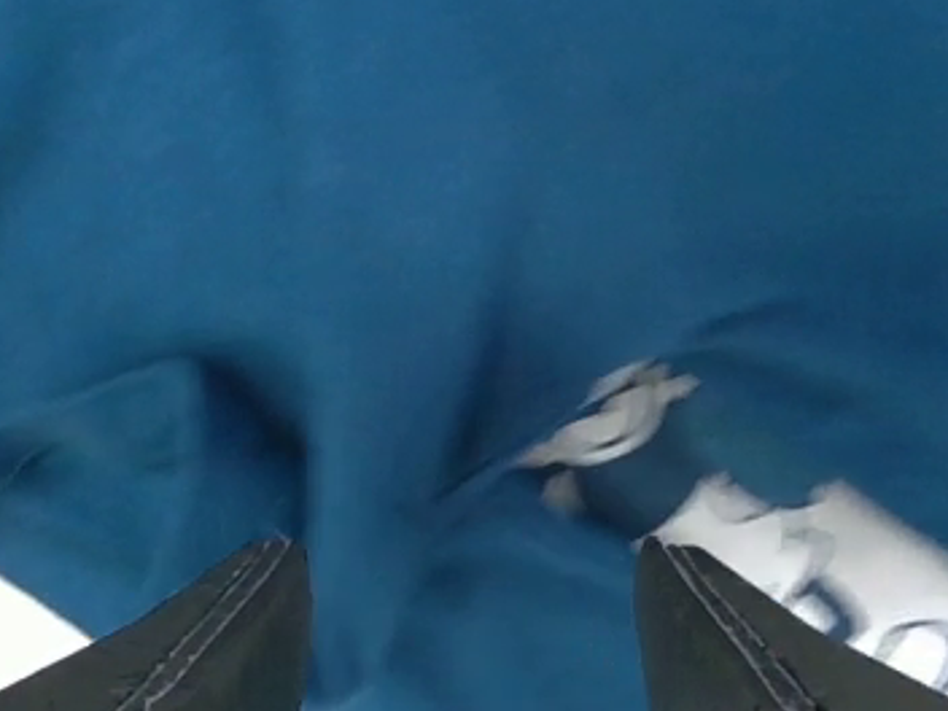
Question: Figure out the distance from the fingertips to the blue cloth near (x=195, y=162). Answer in inches.
Answer: 3.5 inches

